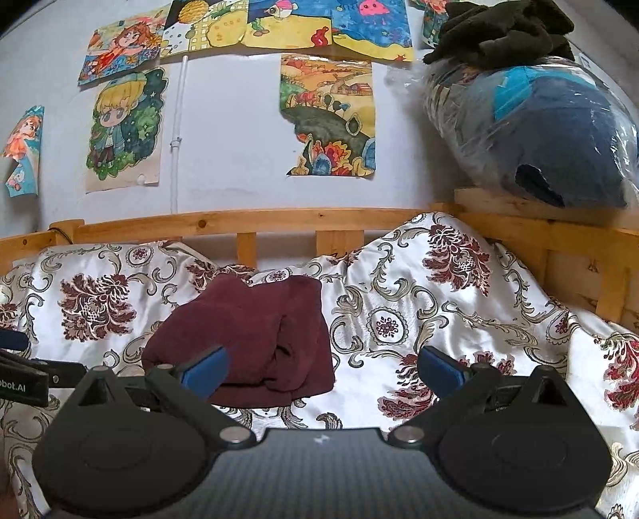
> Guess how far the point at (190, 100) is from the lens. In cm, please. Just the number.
65.7
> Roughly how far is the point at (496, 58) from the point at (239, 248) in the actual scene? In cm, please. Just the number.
74.8
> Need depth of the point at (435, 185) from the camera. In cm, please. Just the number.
81.1
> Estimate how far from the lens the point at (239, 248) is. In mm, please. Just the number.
700
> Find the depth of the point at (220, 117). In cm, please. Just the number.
68.5
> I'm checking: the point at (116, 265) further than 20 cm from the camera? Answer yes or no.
yes
